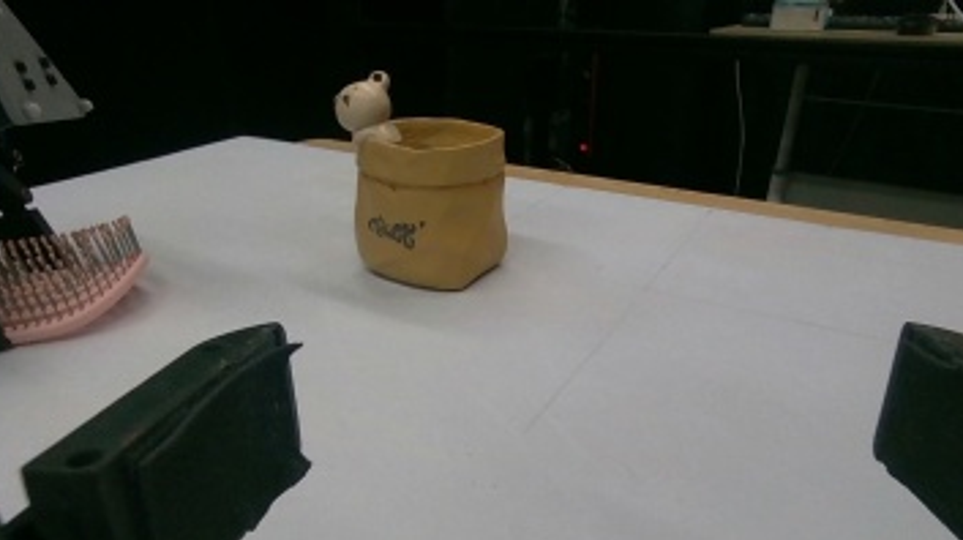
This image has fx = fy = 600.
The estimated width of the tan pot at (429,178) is 7.6 centimetres.
